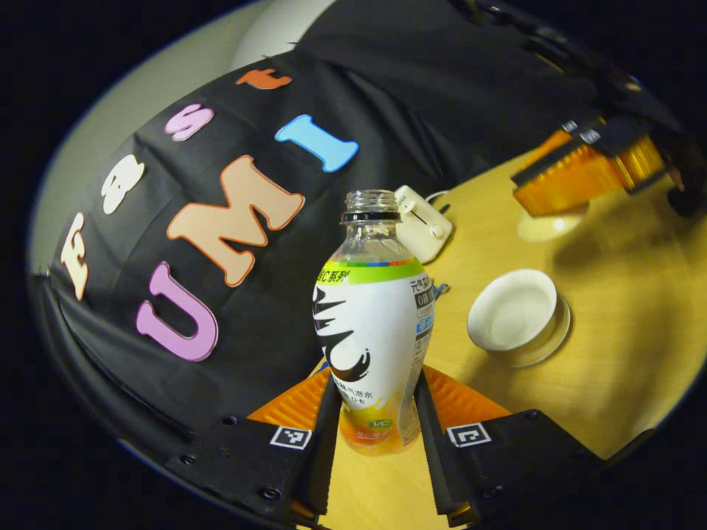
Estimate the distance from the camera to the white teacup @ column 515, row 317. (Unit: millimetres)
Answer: 182 mm
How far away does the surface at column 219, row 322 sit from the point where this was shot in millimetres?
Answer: 603 mm
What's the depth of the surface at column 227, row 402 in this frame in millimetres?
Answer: 540 mm
